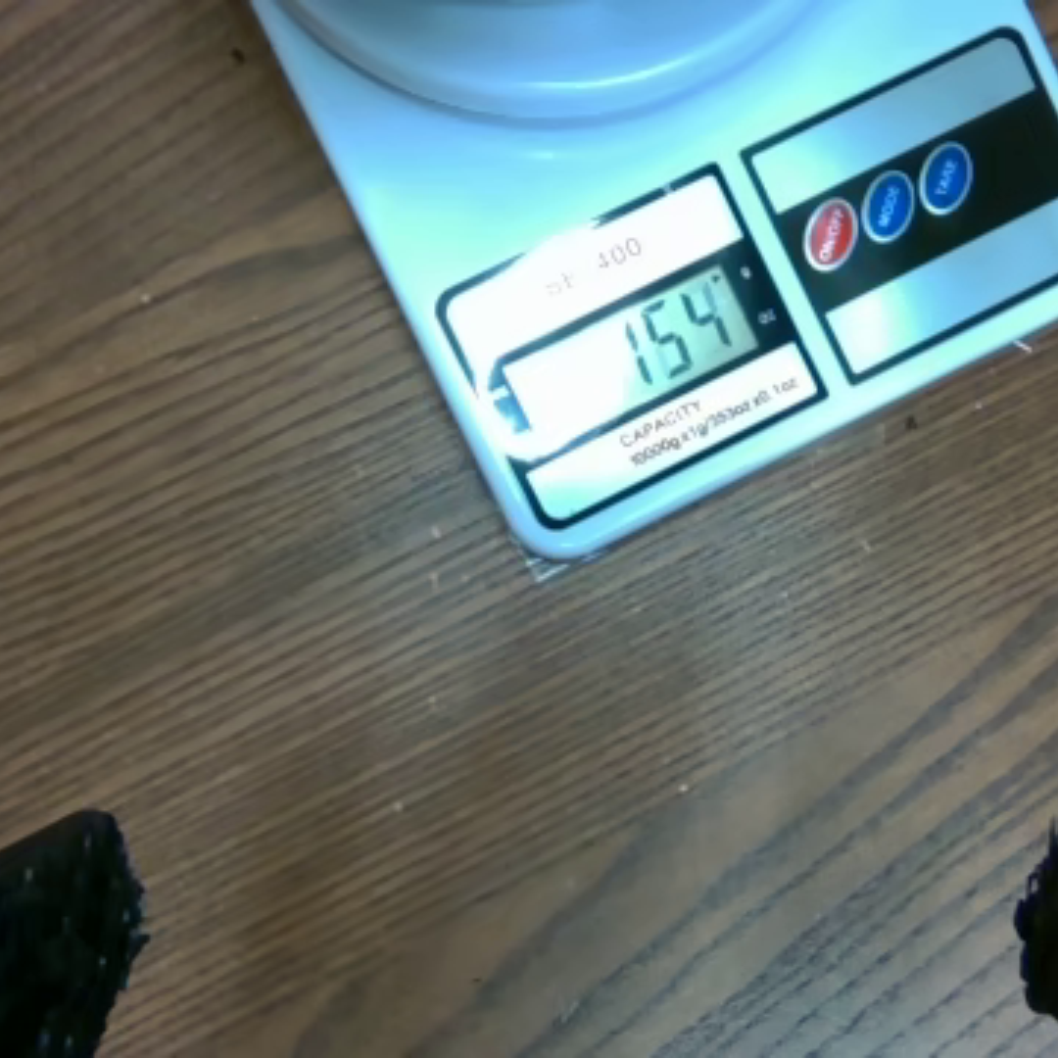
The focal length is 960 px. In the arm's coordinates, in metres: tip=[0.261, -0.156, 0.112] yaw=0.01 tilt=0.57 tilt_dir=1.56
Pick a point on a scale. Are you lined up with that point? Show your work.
Scale: pixel (727, 210)
Where the gripper would land: (591, 743)
Gap right in the picture ≈ 0.028 m
Gap up in the picture ≈ 0.115 m
Picture right, in the arm's axes = (cos(yaw), sin(yaw)) = (cos(0.01), sin(0.01)) = (1.000, 0.010)
Picture up, in the arm's axes = (-sin(yaw), cos(yaw)) = (-0.010, 1.000)
Move = gap right · picture right + gap up · picture up = 0.028 · (1.000, 0.010) + 0.115 · (-0.010, 1.000) = (0.027, 0.115) m
New position = tip + move = (0.261, -0.156) + (0.027, 0.115) = (0.288, -0.041) m
Length of the move = √(0.027² + 0.115²) = 0.118 m
Lined up (within 0.02 m)? 0.118 ≥ 0.02, so no
